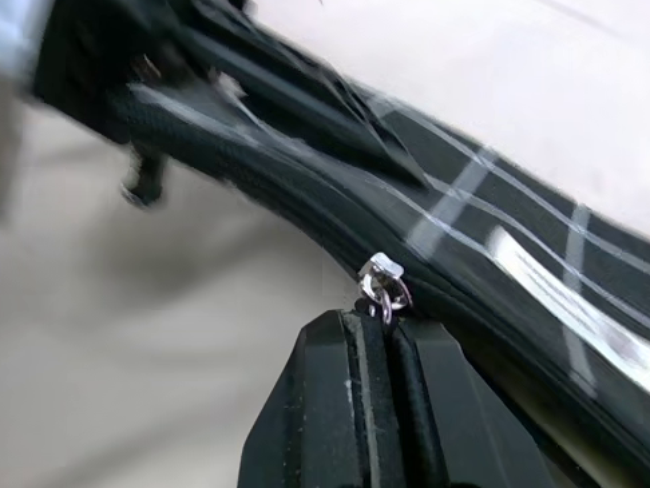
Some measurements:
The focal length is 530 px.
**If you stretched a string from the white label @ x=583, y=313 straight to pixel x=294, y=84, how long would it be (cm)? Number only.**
9

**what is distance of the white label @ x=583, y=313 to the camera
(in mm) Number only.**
123

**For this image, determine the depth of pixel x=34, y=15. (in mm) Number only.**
111

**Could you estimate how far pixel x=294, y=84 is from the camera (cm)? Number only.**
13

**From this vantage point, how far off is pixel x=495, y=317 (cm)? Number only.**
9

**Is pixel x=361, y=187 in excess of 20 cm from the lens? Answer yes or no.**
no

